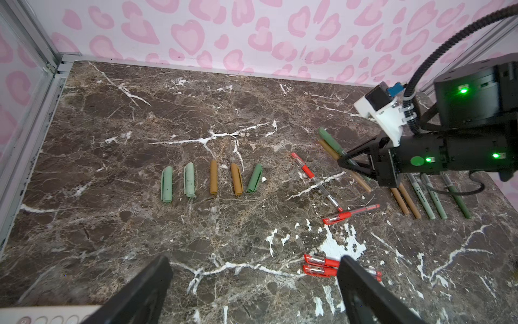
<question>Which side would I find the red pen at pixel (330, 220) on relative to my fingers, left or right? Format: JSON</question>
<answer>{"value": "right"}</answer>
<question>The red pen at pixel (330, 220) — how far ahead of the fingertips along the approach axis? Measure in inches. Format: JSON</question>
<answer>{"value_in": 7.9}</answer>
